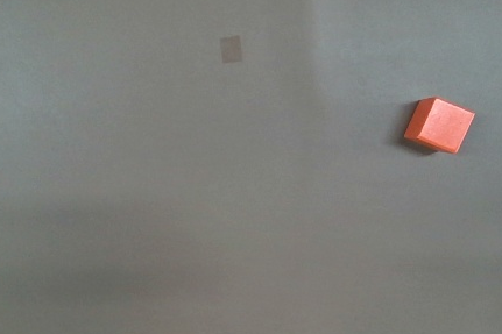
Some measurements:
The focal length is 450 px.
1. How wide does the hand have to open to take the orange cube? No need to be exact.
0.06 m.
2. What's the range from the camera to the orange cube? No need to be exact.
0.50 m.
